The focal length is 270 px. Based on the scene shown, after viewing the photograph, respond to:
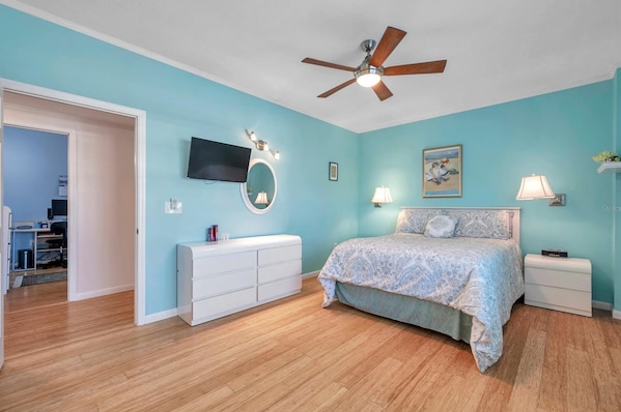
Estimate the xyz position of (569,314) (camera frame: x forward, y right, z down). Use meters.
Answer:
(3.01, 2.83, 1.19)

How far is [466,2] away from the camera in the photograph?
203 centimetres

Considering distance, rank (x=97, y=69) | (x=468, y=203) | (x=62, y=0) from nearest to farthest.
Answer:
1. (x=62, y=0)
2. (x=97, y=69)
3. (x=468, y=203)

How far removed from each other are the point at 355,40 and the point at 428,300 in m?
2.46

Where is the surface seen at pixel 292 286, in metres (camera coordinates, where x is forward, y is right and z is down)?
(3.57, -0.24, 1.06)

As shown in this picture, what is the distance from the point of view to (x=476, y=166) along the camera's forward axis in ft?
13.5

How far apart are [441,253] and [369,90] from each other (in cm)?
224

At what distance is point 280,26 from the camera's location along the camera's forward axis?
7.58 feet

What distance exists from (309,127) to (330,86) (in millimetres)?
1051

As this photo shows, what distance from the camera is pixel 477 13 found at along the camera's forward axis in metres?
2.15

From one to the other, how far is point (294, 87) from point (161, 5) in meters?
1.67

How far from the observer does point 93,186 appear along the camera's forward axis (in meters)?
3.53

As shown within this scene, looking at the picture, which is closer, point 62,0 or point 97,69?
point 62,0

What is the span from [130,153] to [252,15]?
111 inches

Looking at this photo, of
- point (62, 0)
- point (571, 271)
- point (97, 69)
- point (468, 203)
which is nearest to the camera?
point (62, 0)

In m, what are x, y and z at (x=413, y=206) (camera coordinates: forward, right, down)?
(4.69, 1.75, 0.01)

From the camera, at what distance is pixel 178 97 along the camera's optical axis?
2.94 m

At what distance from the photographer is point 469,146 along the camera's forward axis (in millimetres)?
4163

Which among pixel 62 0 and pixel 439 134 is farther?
pixel 439 134

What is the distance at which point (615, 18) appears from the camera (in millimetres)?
2221

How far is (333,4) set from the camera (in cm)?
206

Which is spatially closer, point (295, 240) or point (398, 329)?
point (398, 329)

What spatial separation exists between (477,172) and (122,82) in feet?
15.0
